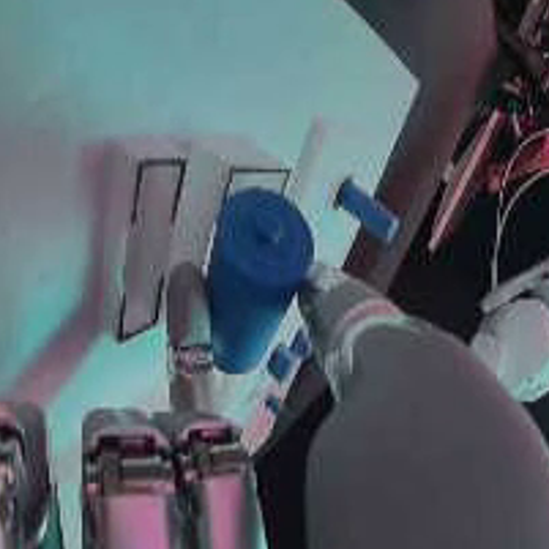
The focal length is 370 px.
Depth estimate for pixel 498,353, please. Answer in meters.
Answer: 0.339 meters
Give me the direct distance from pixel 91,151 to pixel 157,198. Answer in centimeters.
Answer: 2.3 centimeters
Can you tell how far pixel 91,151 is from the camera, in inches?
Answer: 3.9 inches
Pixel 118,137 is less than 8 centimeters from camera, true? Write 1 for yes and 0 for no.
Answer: 0
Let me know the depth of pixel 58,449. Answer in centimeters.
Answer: 13.2 centimeters
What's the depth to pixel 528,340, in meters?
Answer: 0.332 meters
